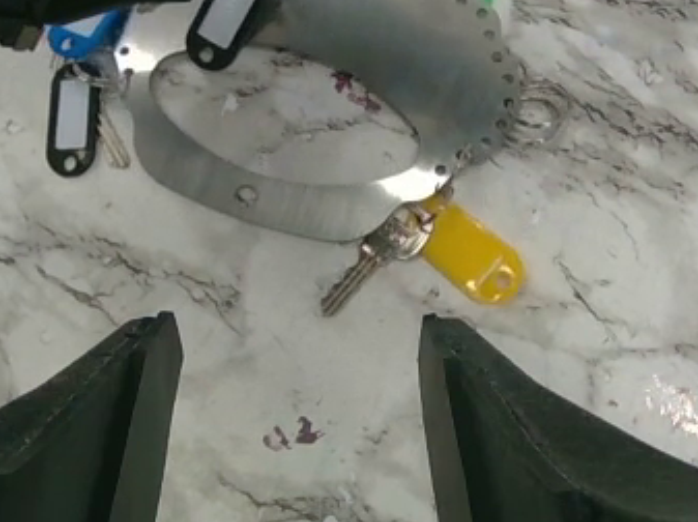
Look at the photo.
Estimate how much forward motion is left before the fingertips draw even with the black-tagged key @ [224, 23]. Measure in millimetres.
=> 194 millimetres
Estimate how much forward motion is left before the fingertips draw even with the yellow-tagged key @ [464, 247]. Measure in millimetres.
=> 105 millimetres
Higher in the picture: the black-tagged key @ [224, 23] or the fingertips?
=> the black-tagged key @ [224, 23]
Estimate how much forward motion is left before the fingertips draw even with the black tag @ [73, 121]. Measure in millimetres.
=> 172 millimetres
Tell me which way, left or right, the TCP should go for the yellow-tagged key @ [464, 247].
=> right
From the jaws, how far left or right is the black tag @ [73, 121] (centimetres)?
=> 9.8 centimetres to the left
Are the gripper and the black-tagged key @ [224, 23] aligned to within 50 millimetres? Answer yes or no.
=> no
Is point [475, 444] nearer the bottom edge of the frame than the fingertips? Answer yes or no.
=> yes
